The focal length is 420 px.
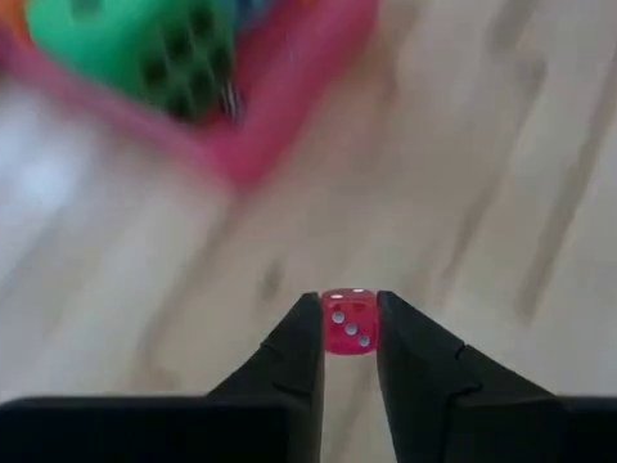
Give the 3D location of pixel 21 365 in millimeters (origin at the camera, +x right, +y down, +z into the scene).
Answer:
(-159, 75, 230)

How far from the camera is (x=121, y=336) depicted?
0.750ft

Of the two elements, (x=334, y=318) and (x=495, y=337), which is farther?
(x=495, y=337)

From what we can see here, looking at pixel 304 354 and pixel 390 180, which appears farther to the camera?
pixel 390 180

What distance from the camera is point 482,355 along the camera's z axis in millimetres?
71

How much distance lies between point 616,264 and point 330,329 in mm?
190

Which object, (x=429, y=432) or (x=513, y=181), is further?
(x=513, y=181)

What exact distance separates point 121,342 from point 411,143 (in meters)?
0.20

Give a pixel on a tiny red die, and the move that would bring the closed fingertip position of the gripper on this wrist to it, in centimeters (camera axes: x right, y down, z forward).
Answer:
(347,320), offset (-0.2, 0.1, -1.1)

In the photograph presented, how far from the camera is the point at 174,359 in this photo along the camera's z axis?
22.1 cm

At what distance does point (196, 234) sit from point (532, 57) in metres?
0.23

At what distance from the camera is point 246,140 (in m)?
0.26

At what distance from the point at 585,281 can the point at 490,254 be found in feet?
0.16

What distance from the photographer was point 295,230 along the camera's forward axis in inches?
9.36

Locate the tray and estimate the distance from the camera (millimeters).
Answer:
(283, 122), 256 millimeters

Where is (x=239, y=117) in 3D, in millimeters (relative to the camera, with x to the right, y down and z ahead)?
(-44, -72, 267)

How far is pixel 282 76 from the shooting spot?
0.896ft

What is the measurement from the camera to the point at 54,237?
25.6 centimetres

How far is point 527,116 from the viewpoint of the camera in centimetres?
24.5
